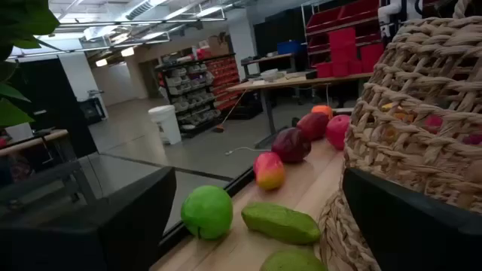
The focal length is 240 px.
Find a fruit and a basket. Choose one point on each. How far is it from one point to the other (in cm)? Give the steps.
Fruit: at (206, 210), depth ≈ 36.0 cm
Basket: at (417, 115), depth ≈ 17.6 cm
Gap in the image plane ≈ 21.9 cm
Depth gap = 36.0 − 17.6 = 18.4 cm
Straight-line distance = √(gap in the image plane² + depth gap²) = √(21.9² + 18.4²) = 28.6 cm
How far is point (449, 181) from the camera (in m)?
0.152
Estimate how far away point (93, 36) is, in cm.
514.3
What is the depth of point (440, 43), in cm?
18.7
